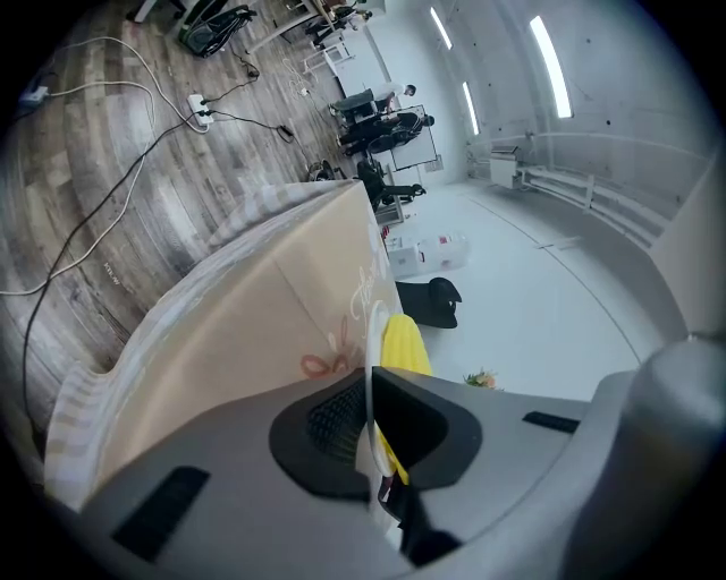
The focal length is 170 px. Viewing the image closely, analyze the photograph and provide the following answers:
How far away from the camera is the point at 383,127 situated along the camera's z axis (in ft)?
7.076

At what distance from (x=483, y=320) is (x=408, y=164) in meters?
2.995

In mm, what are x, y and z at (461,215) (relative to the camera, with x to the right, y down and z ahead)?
(1317, -937, 2094)

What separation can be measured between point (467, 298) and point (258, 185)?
1534mm

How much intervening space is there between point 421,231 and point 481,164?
8.780 feet

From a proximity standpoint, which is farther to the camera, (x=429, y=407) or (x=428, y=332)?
(x=428, y=332)

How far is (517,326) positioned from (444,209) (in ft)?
7.340

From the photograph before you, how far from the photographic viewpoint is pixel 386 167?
207.0 centimetres

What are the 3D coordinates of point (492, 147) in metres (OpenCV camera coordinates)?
(2.246, -2.406, 2.110)

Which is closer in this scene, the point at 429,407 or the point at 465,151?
the point at 429,407

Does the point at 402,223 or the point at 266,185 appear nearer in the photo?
the point at 266,185

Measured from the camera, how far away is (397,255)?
1367 millimetres

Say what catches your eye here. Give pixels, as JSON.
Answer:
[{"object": "corn", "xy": [405, 343]}]

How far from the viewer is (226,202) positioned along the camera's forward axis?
64.5cm

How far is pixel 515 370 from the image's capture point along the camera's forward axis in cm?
61.7

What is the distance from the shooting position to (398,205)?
2390mm

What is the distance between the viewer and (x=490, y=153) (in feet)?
7.192

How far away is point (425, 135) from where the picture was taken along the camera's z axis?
2.341 meters
